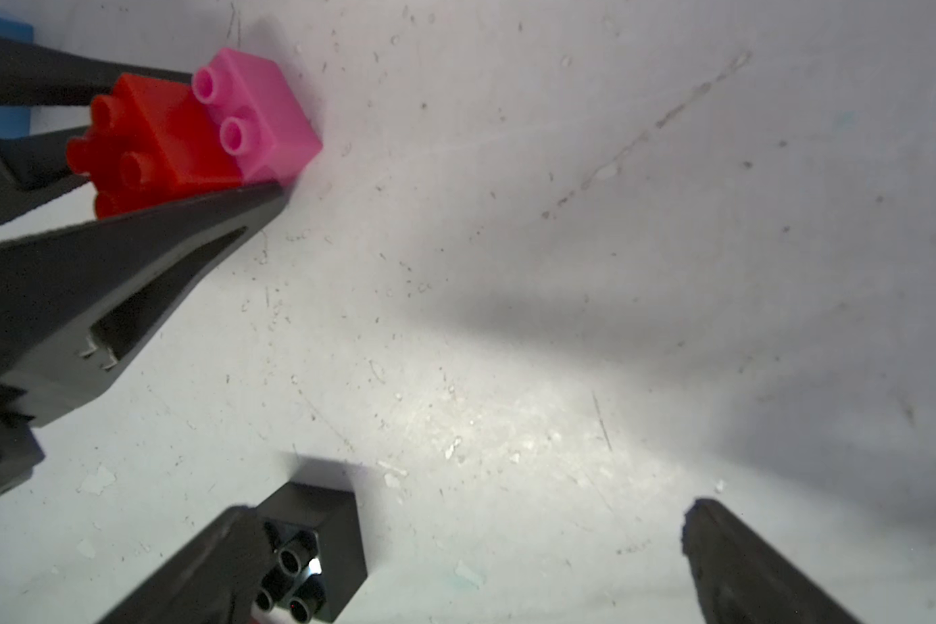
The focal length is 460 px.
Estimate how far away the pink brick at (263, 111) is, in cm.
13.5
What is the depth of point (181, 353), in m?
0.186
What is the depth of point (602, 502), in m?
0.124
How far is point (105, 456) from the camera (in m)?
0.222
